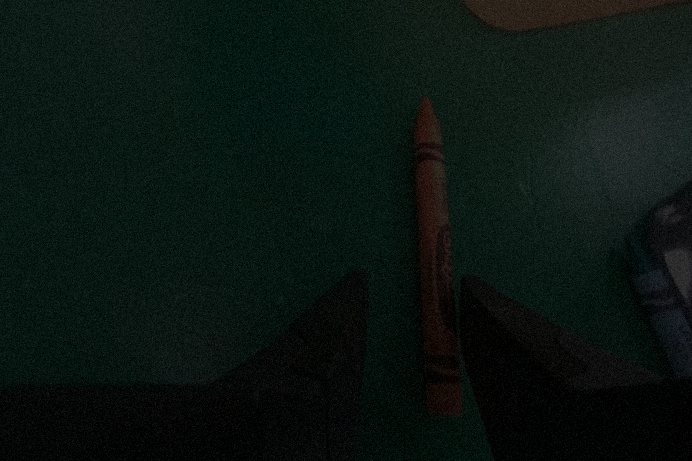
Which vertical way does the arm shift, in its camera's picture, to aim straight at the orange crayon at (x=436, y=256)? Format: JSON {"estimate": "up"}
